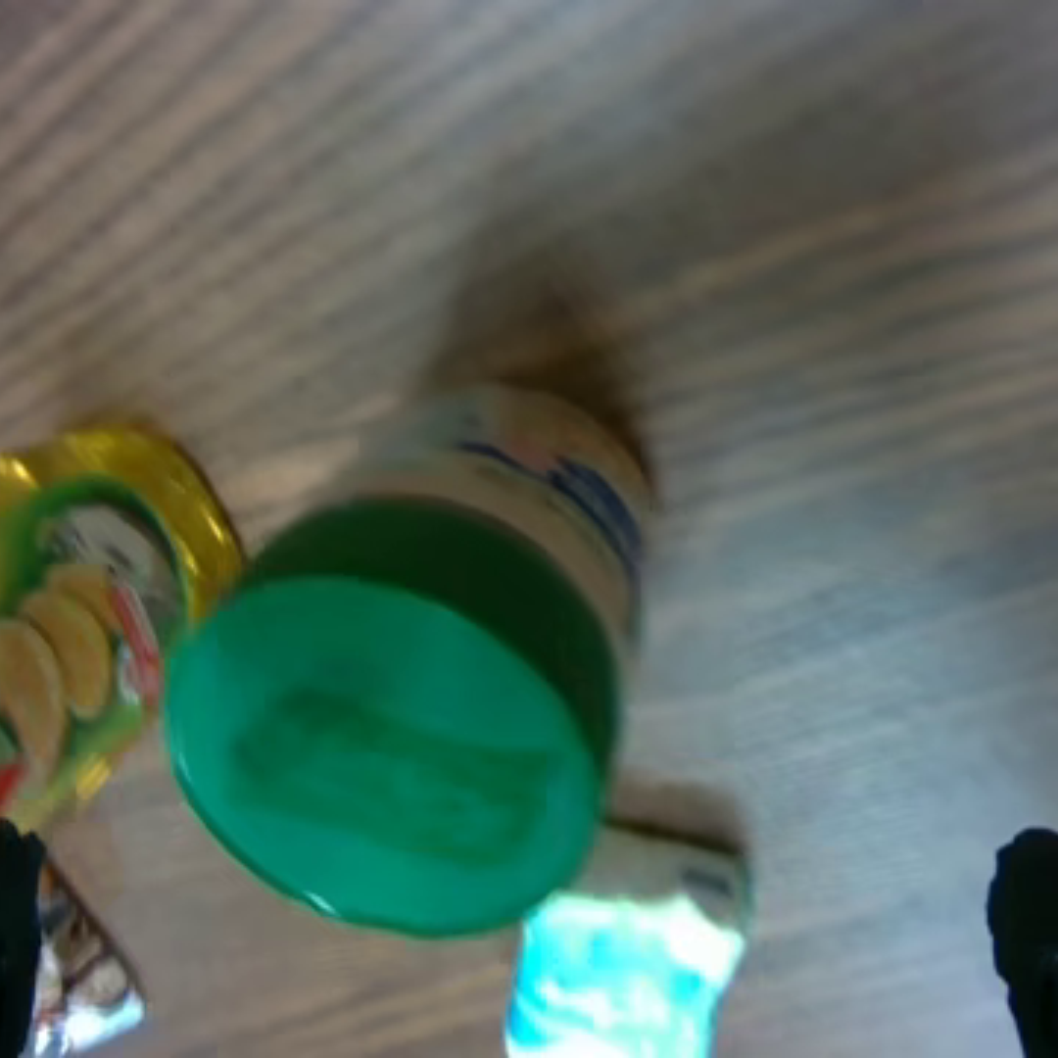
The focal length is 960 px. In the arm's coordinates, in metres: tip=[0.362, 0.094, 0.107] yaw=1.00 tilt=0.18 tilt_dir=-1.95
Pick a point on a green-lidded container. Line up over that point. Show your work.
Green-lidded container: pixel (401, 677)
Where the gripper would land: (593, 639)
Offset right in the picture ≈ -0.024 m
Offset up in the picture ≈ -0.002 m
Picture right, in the arm's axes = (cos(yaw), sin(yaw)) = (cos(1.00), sin(1.00)) = (0.540, 0.841)
Picture up, in the arm's axes = (-sin(yaw), cos(yaw)) = (-0.841, 0.540)
Move = offset right × picture right + offset up × picture up = -0.024 × (0.540, 0.841) + (-0.002) × (-0.841, 0.540) = (-0.011, -0.021) m
Goal = tip + move = (0.362, 0.094) + (-0.011, -0.021) = (0.351, 0.073) m
Distance to move = √((-0.011)² + (-0.021)²) = 0.024 m
Lined up before moving (within 0.02 m)? 0.024 ≥ 0.02, so no
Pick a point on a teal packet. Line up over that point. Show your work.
Teal packet: pixel (636, 938)
Where the gripper would land: (593, 639)
Offset right in the picture ≈ 0.008 m
Offset up in the picture ≈ -0.111 m
Picture right, in the arm's axes = (cos(yaw), sin(yaw)) = (cos(1.00), sin(1.00)) = (0.540, 0.841)
Picture up, in the arm's axes = (-sin(yaw), cos(yaw)) = (-0.841, 0.540)
Move = offset right × picture right + offset up × picture up = 0.008 × (0.540, 0.841) + (-0.111) × (-0.841, 0.540) = (0.098, -0.053) m
Goal = tip + move = (0.362, 0.094) + (0.098, -0.053) = (0.460, 0.041) m
Distance to move = √(0.098² + (-0.053)²) = 0.111 m
Lined up before moving (within 0.02 m)? 0.111 ≥ 0.02, so no
